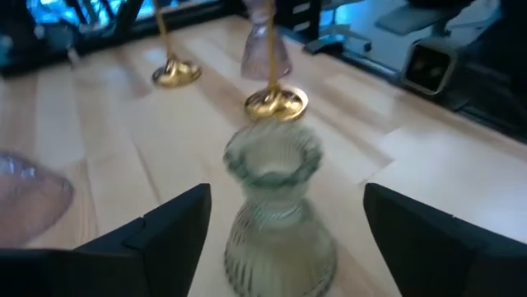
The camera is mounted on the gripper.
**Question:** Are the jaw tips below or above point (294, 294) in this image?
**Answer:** Above

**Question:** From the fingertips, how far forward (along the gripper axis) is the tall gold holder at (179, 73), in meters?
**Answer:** ~0.275 meters

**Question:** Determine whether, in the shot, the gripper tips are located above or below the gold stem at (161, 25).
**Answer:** Below

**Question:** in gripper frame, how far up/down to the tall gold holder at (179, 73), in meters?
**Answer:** Up 0.032 meters

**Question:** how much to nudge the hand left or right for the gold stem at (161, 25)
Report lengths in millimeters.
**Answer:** Left 141 millimeters

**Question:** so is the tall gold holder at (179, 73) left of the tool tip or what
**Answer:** Yes

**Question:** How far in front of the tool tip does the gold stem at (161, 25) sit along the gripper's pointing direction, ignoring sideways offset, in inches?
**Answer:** ~10.5 inches

